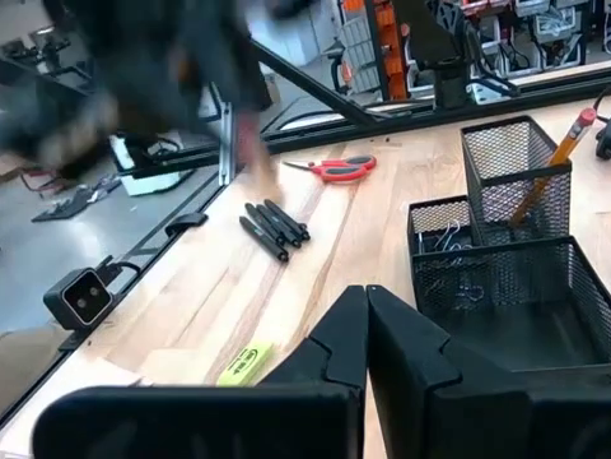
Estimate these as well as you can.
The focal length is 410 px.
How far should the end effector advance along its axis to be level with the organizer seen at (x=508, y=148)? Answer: 23.2 cm
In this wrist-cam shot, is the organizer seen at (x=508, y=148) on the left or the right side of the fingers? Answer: right
